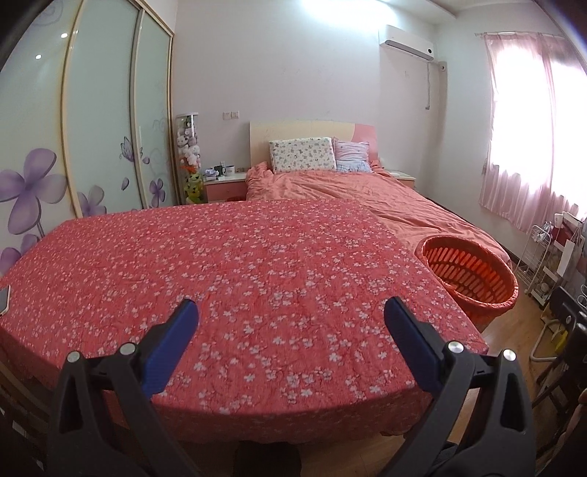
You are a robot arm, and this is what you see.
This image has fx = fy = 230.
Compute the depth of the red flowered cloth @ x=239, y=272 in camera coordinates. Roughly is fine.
Looks like 14 inches.
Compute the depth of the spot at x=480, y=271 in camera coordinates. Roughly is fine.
Looks like 17 inches.
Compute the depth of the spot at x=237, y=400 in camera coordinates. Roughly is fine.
Looks like 7 inches.
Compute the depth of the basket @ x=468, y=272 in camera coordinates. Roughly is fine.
Looks like 18 inches.
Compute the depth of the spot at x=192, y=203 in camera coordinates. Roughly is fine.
Looks like 87 inches.
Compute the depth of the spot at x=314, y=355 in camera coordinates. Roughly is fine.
Looks like 9 inches.
